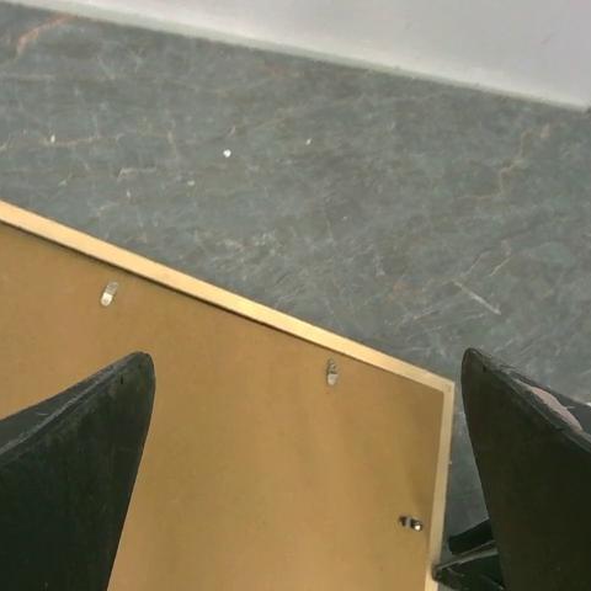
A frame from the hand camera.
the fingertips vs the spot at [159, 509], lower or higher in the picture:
higher
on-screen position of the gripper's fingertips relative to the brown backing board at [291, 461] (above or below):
above
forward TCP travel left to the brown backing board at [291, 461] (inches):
3.4
